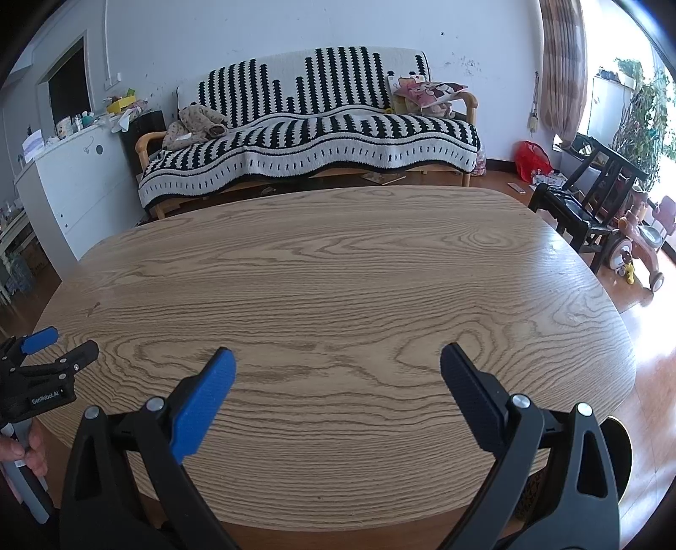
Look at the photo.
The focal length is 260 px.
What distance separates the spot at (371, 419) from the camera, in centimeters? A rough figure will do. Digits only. 19
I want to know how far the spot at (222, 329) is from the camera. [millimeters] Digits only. 273
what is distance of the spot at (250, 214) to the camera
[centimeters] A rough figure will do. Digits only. 47
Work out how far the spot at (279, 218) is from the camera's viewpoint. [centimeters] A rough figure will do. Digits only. 44
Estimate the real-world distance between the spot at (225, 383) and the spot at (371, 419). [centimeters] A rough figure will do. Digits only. 15
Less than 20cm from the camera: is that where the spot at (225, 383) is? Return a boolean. true
